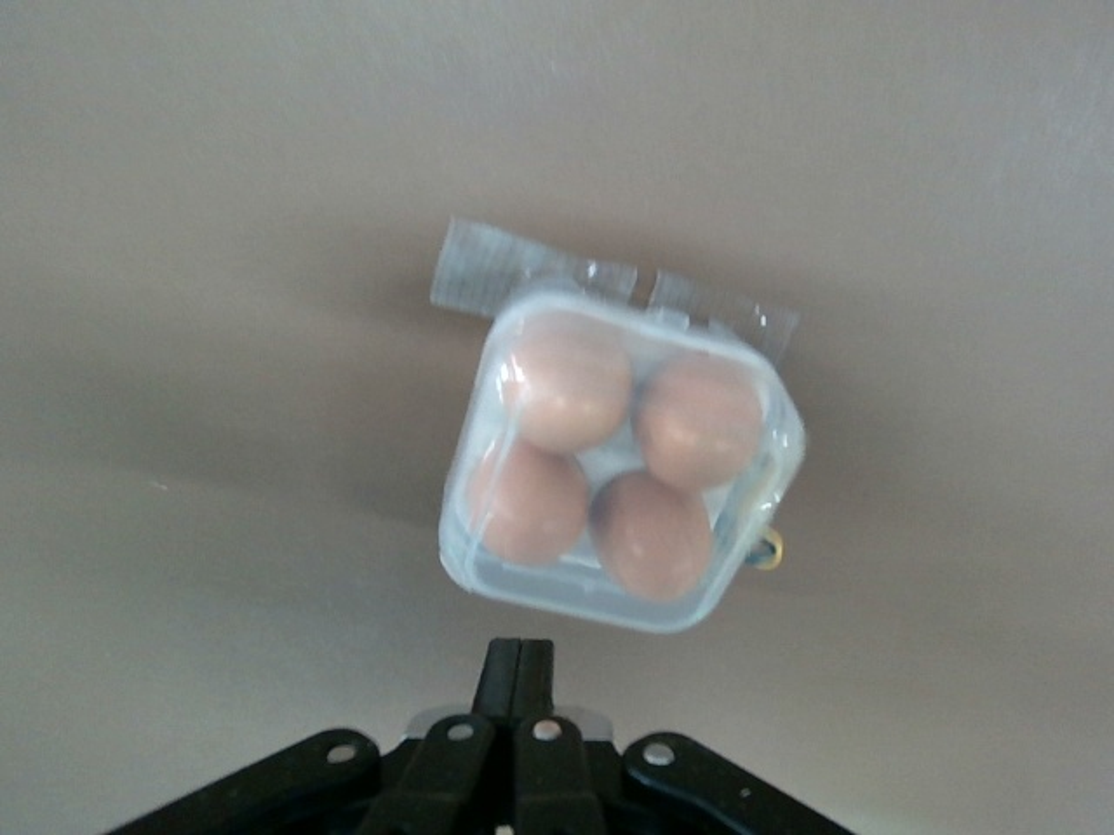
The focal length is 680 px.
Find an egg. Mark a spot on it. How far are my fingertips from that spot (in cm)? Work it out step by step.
Where the fingertips would meet: pixel (520, 679), depth: about 16.4 cm
Egg: pixel (651, 531), depth: about 22.9 cm
Forward = object depth - fingertip depth = 22.9 - 16.4 = 6.5 cm
Right of the fingertips: about 4.1 cm
Down from the fingertips: about -2.6 cm
Distance = sqrt(forward^2 + right^2 + down^2) = sqrt(6.5^2 + 4.1^2 + (-2.6)^2) = 8.1 cm
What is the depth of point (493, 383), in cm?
21.7
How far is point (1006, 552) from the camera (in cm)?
30.3
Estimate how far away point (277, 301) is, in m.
0.235
